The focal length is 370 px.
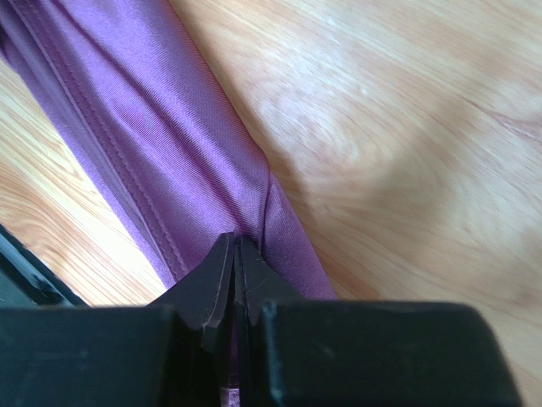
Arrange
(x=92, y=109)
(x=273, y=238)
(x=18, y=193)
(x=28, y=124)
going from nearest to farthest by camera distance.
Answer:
1. (x=273, y=238)
2. (x=92, y=109)
3. (x=28, y=124)
4. (x=18, y=193)

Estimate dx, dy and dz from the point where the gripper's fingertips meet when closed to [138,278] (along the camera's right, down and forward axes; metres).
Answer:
(-0.057, 0.024, 0.043)

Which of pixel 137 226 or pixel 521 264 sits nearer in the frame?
pixel 521 264

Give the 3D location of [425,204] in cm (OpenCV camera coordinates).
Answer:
(5.0, 0.0, 12.4)

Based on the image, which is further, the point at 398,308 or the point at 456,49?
the point at 456,49

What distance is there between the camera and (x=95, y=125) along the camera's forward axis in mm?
162

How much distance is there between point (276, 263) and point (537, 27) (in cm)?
10.2

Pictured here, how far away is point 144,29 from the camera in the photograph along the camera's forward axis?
138 millimetres

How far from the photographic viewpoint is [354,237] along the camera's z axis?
5.41 inches

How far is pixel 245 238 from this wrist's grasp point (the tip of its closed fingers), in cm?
1.1

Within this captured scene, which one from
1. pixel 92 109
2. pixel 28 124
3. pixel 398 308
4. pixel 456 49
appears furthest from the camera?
pixel 28 124

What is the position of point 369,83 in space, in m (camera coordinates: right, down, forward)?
(0.031, -0.038, 0.119)

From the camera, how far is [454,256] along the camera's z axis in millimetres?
126

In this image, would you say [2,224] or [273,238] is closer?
[273,238]

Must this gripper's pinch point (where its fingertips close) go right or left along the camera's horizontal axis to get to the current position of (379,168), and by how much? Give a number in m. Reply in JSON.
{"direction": "right", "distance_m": 0.052}

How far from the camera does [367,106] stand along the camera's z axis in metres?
0.12

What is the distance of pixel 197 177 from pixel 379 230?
73 millimetres

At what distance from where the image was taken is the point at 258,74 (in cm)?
13.2

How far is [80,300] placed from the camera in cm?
22.4

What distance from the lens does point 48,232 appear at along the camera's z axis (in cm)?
21.2

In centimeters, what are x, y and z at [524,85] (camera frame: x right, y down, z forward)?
(6.9, -3.2, 10.5)

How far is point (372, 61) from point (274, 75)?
0.03 meters

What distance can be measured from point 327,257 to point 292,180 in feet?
0.11

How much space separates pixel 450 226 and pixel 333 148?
0.149 ft

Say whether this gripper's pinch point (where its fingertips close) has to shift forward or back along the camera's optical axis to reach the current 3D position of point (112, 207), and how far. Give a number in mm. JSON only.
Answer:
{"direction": "forward", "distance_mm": 26}

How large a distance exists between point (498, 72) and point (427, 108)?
19 mm

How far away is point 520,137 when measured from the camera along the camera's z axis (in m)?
0.11
